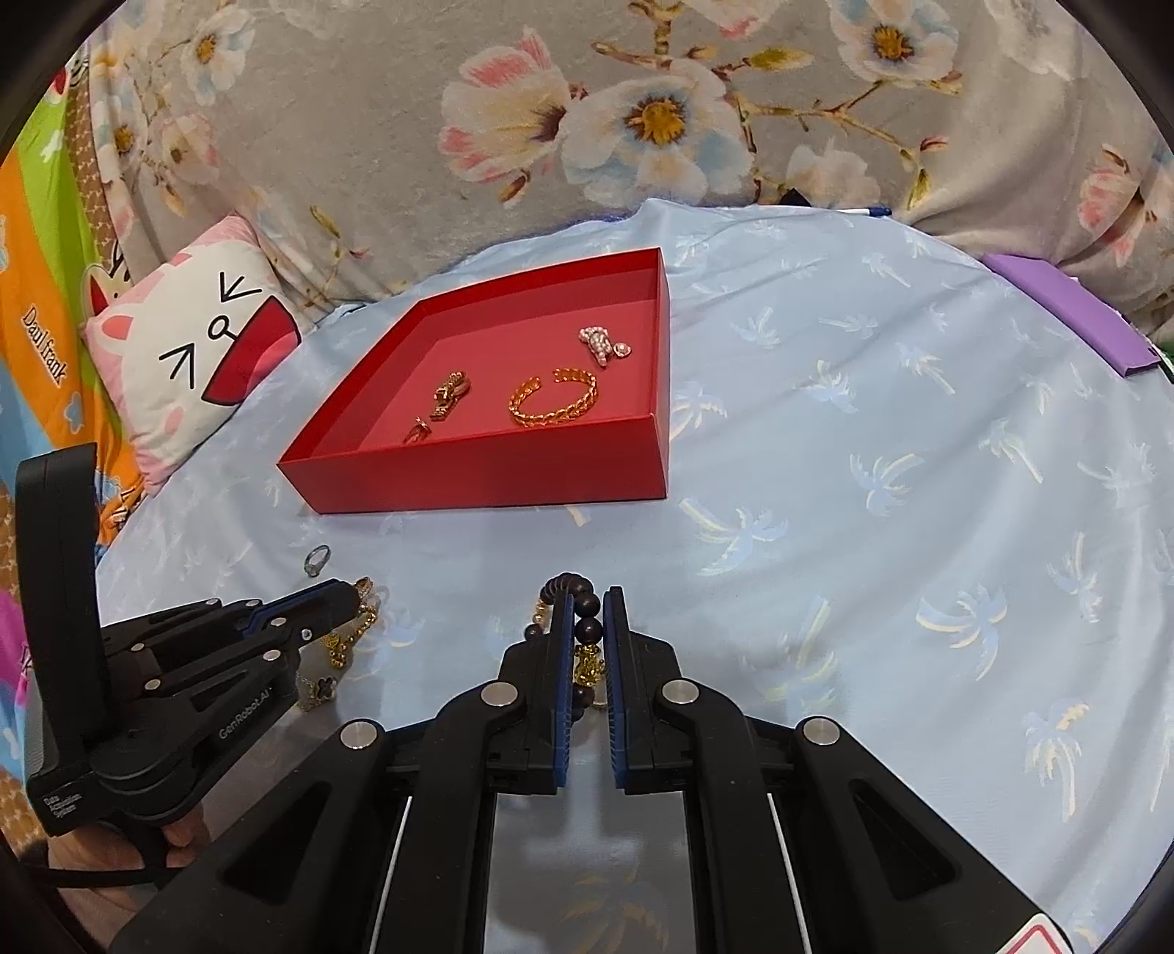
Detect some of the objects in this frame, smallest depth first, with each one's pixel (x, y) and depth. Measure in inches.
1. gold bangle: [580, 407], 10.9 in
2. gold ring: [456, 384], 12.9 in
3. red box: [607, 316], 14.5 in

